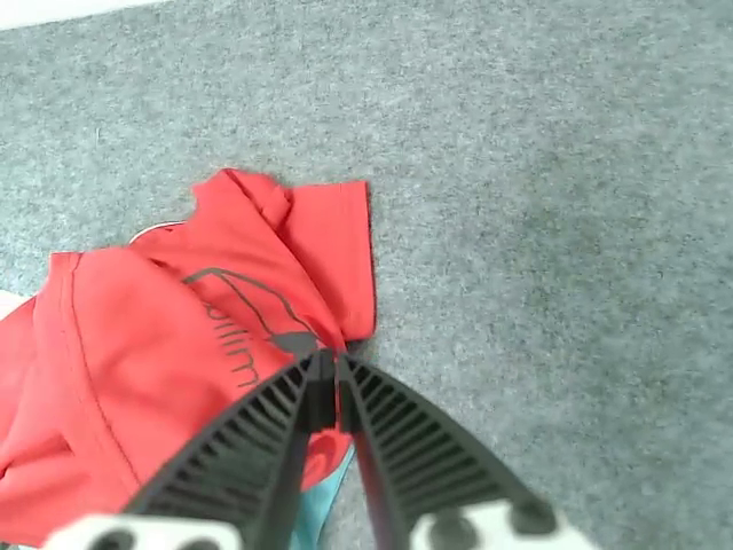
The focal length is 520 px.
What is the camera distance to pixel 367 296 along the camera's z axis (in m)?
0.307

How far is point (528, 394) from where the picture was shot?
293 millimetres

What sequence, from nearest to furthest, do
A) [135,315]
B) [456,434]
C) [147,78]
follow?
[456,434], [135,315], [147,78]

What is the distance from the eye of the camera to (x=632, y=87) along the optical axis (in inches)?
12.19

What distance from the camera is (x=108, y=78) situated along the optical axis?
1.139 ft

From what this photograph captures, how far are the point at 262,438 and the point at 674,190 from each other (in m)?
0.298

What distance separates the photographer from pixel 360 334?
30.3 cm

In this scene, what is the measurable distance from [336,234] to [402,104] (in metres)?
0.095

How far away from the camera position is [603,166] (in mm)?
309

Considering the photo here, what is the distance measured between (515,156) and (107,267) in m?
0.238

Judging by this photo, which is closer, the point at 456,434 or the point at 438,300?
the point at 456,434

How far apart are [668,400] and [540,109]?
0.182 meters

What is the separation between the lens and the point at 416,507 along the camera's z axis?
0.081 meters

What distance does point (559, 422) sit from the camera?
0.290 meters

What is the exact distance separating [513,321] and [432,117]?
0.136 metres

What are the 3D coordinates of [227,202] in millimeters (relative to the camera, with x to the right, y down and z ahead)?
(-77, -40, 311)

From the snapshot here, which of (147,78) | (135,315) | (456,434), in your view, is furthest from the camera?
(147,78)

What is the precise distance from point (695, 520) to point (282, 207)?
28.7 cm

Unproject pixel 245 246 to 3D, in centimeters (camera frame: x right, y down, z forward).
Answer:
(-6.4, -1.3, 30.0)

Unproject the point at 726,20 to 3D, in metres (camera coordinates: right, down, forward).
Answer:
(0.220, -0.149, 0.307)

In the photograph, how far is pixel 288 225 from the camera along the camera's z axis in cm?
31.8

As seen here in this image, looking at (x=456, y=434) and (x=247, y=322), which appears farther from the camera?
(x=247, y=322)
